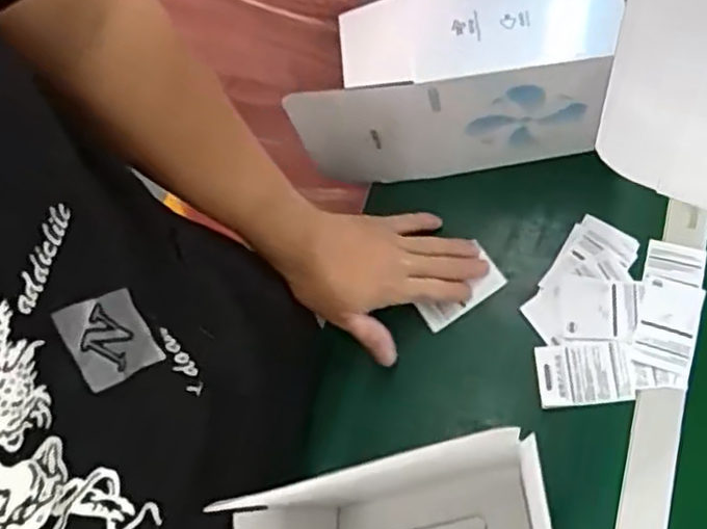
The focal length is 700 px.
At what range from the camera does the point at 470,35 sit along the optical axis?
0.56 meters

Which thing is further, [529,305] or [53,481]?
[529,305]

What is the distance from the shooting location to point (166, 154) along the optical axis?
479 millimetres

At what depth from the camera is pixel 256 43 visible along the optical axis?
761mm

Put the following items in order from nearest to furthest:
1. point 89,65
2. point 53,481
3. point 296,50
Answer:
1. point 53,481
2. point 89,65
3. point 296,50

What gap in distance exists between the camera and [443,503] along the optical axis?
0.58 m

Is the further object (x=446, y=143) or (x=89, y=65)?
(x=446, y=143)

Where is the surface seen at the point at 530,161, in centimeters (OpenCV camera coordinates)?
(18.1, -10.4, 68.0)

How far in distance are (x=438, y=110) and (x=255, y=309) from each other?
0.23 metres

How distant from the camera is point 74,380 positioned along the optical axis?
290mm

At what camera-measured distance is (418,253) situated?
2.074 feet

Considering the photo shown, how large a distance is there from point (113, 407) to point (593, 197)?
1.615 ft

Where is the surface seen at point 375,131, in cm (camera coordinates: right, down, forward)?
(2.4, -12.1, 63.2)

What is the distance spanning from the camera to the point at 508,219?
67.2 cm

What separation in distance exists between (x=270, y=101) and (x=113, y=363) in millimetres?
645

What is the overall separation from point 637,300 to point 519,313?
111 mm

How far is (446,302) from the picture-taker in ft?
2.12

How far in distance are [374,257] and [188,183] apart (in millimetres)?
174

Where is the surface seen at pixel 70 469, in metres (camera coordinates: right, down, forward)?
(-0.103, 0.077, 0.295)

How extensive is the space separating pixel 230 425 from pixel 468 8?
0.37 m

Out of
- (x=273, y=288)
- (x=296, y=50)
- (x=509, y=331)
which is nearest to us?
(x=273, y=288)

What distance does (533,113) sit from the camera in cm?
60.2

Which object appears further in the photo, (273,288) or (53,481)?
(273,288)
